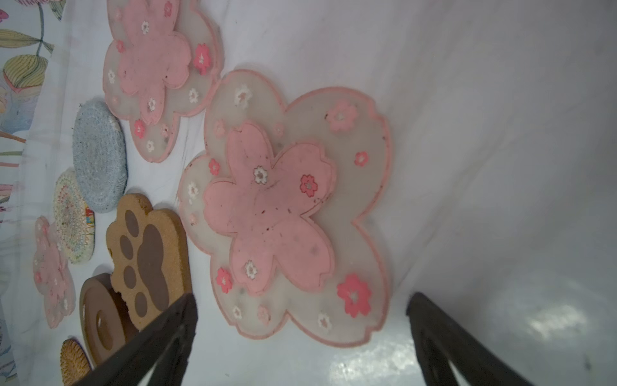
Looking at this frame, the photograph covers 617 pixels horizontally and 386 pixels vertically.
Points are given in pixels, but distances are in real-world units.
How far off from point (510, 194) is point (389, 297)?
6.2 centimetres

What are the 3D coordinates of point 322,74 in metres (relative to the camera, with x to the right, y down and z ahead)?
(0.011, -0.051, 0.108)

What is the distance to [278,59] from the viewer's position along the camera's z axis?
0.392ft

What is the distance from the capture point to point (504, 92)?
3.05 inches

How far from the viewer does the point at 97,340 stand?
9.55 inches

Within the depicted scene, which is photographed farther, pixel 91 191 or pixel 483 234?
pixel 91 191

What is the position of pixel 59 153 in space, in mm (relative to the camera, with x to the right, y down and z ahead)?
(-315, -36, 282)

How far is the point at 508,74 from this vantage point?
0.077m

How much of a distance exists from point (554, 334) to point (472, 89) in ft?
0.283

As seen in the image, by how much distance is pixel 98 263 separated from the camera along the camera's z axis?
9.82 inches

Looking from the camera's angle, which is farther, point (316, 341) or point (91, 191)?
point (91, 191)

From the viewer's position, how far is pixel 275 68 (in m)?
0.121

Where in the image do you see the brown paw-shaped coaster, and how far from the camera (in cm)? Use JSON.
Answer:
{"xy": [147, 254], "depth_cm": 18.4}

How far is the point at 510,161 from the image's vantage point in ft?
0.255

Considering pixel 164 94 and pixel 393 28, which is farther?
pixel 164 94

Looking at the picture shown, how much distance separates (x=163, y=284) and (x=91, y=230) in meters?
0.144

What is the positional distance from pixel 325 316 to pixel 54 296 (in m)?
0.442

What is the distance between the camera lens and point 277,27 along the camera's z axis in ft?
0.388

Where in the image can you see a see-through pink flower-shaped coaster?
(283, 206)
